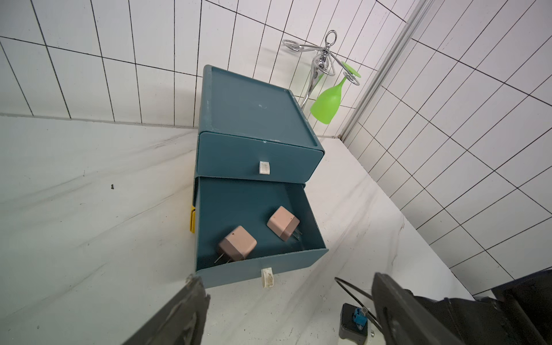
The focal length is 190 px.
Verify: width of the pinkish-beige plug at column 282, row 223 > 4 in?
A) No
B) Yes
A)
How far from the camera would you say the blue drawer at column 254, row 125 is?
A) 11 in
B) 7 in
A)
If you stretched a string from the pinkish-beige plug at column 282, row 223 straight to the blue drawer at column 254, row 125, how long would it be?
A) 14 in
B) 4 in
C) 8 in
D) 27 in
C)
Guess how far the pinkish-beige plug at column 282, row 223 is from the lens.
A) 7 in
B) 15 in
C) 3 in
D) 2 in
B)
